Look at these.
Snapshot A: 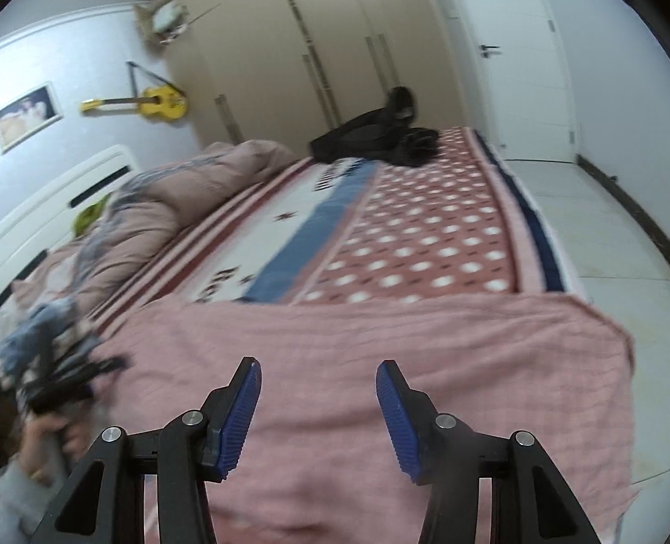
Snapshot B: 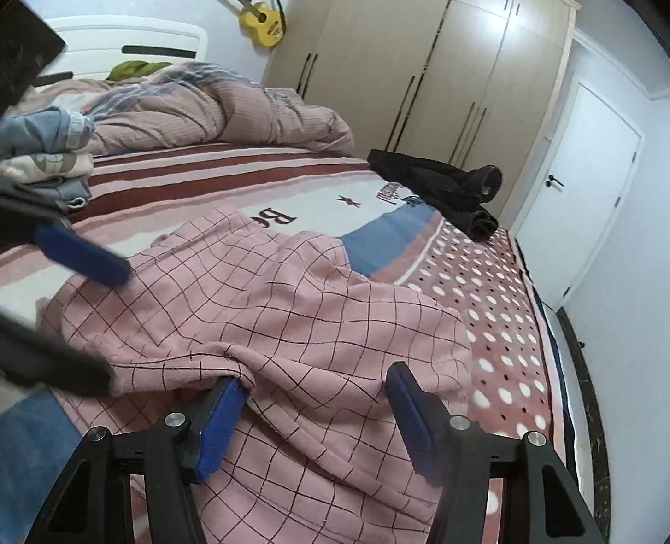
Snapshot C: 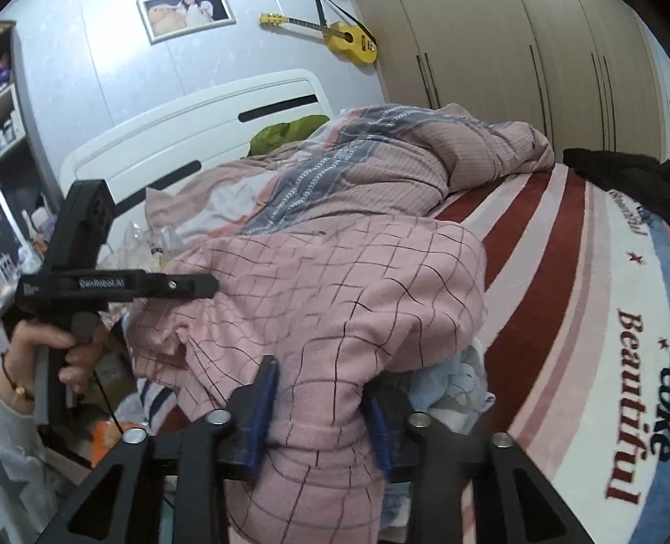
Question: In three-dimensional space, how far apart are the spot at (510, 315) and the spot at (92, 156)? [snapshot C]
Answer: 1.415 meters

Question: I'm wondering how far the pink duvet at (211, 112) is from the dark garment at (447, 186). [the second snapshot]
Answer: 0.745 meters

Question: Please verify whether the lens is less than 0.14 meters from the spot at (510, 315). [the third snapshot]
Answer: No

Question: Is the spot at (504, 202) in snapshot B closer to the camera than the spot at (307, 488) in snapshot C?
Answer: No

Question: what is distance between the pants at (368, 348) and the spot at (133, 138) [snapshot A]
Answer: 2.327 meters

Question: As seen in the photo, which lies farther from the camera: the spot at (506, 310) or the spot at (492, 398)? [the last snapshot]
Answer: The spot at (506, 310)

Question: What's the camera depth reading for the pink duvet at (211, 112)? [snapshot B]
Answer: 0.714 meters

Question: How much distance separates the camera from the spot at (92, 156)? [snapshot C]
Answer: 0.775 meters

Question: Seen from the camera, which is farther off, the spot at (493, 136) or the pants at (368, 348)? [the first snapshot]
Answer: The spot at (493, 136)

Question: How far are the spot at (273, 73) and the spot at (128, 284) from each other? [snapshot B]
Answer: 2.487 meters

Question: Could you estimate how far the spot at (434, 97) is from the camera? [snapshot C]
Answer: 1.689 meters

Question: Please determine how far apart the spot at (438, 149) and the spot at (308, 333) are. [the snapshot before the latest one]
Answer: 1.878 meters

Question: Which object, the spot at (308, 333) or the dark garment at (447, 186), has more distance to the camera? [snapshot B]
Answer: The dark garment at (447, 186)

